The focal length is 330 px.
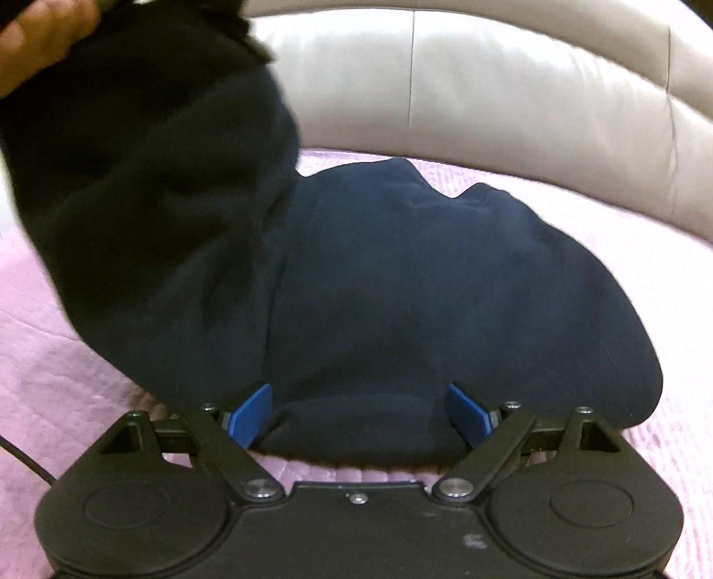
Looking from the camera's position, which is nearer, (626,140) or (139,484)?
(139,484)

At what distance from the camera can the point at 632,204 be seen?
0.512 meters

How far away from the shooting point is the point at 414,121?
0.550 meters

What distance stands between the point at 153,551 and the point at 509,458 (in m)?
0.073

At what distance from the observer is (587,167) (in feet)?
1.678

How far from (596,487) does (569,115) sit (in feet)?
2.277

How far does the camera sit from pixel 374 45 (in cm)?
49.0

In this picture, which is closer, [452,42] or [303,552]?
[303,552]

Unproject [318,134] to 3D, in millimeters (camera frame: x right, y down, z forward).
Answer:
(-89, -347, 588)

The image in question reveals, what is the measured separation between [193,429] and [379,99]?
63.6cm

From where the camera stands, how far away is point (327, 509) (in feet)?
0.163

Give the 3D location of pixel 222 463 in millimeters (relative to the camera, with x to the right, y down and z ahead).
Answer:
(-30, 32, 60)

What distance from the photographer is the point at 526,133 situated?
51.7 cm

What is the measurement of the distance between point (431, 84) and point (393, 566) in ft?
2.204

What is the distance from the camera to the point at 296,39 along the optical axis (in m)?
0.497

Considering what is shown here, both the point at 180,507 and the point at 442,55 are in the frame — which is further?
the point at 442,55

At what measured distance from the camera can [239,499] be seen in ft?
0.169

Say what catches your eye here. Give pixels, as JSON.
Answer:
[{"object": "dark navy garment", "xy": [424, 285]}, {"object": "black cable", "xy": [22, 458]}, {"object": "pink bedspread", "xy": [67, 382]}]
